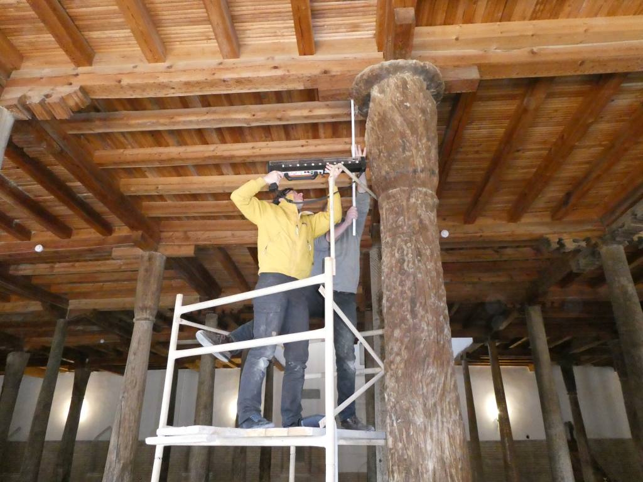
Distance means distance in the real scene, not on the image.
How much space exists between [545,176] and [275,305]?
473cm

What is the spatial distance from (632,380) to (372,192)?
5423 mm

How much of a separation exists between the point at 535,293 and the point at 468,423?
27.4 feet

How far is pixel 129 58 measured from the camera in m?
4.81

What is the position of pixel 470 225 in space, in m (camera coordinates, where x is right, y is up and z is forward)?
(2.43, 0.25, 7.82)

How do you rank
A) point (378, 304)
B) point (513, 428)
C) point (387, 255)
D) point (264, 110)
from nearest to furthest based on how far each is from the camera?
point (387, 255), point (264, 110), point (378, 304), point (513, 428)

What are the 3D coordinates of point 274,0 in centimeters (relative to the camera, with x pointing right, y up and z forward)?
(-42, 215, 428)

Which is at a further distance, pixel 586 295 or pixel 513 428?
pixel 513 428

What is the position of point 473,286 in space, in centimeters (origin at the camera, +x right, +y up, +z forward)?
(348, -104, 1098)

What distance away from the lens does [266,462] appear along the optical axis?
484 inches

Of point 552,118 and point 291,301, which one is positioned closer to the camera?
point 291,301

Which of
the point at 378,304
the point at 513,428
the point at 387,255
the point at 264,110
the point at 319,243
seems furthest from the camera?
the point at 513,428

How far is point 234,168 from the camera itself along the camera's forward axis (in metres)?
6.62

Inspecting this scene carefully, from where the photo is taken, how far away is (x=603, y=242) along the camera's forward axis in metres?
7.60

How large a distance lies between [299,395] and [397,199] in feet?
5.00

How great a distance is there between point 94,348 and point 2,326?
12.8 ft

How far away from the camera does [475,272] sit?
10.4 metres

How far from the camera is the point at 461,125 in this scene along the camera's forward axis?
5484 mm

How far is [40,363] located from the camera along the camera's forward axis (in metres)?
18.6

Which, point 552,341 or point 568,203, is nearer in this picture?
point 568,203

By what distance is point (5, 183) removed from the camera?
6930 mm

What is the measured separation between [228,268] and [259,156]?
4068 mm

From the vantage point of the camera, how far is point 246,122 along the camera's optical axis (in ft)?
17.7
